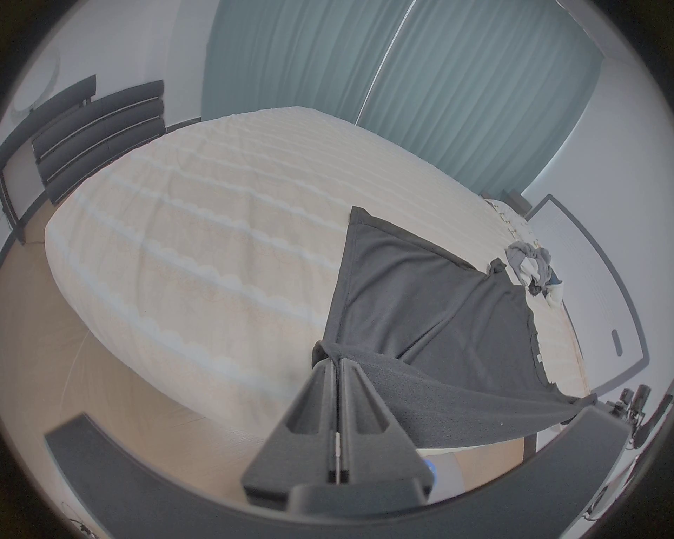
What's the depth of the point at (197, 288) in this frame? Answer in a sentence. It's 15.8 cm away.
Between the point at (259, 387) and the point at (301, 333), which is at greater depth? Answer in a sentence. I'd go with the point at (301, 333).
Please report the distance between the lens and the point at (394, 352). Tell me briefly. Estimated at 18.7 cm.
